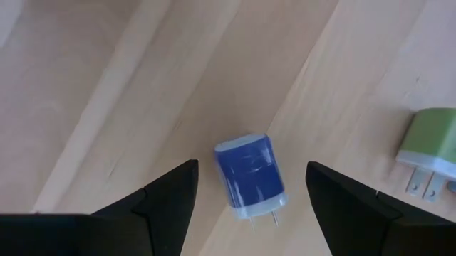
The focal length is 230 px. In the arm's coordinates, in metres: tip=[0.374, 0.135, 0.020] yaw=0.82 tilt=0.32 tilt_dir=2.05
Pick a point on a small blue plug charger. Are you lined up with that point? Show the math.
Small blue plug charger: at (250, 175)
Spot straight below the gripper: (251, 170)
Error right in the image ≈ -0.001 m
Error up in the image ≈ -0.001 m
Image right, in the arm's axes = (cos(yaw), sin(yaw)) = (cos(0.82), sin(0.82)) = (0.682, 0.731)
Image up, in the arm's axes = (-sin(yaw), cos(yaw)) = (-0.731, 0.682)
Move = error right · image right + error up · image up = -0.001 · (0.682, 0.731) + (-0.001) · (-0.731, 0.682) = (0.000, -0.001) m
Target = tip + move = (0.374, 0.135) + (0.000, -0.001) = (0.374, 0.134) m
Distance to move = √(0.000² + (-0.001)²) = 0.001 m
Lined up (within 0.02 m)? 0.001 < 0.02, so yes
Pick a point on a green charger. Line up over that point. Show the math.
Green charger: at (430, 148)
Spot straight below the gripper: (251, 170)
Error right in the image ≈ 0.099 m
Error up in the image ≈ 0.009 m
Image right, in the arm's axes = (cos(yaw), sin(yaw)) = (cos(0.82), sin(0.82)) = (0.682, 0.731)
Image up, in the arm's axes = (-sin(yaw), cos(yaw)) = (-0.731, 0.682)
Move = error right · image right + error up · image up = 0.099 · (0.682, 0.731) + 0.009 · (-0.731, 0.682) = (0.061, 0.079) m
Target = tip + move = (0.374, 0.135) + (0.061, 0.079) = (0.435, 0.214) m
Distance to move = √(0.061² + 0.079²) = 0.100 m
Lined up before moving (within 0.02 m)? 0.100 ≥ 0.02, so no
